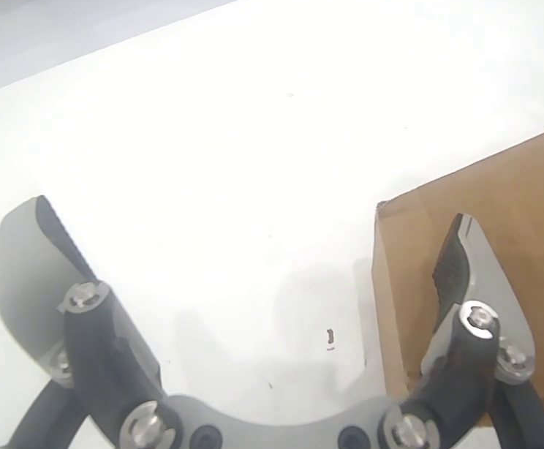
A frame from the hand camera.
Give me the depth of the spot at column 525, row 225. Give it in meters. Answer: ~0.112 m
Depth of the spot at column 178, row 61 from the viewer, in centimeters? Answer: ~36.6 cm
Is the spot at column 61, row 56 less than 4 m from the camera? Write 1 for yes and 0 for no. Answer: 1
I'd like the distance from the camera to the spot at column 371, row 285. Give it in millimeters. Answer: ~220 mm
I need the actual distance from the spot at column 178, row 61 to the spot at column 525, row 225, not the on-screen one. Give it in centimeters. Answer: ~36.0 cm
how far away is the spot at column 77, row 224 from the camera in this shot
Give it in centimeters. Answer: ~29.1 cm
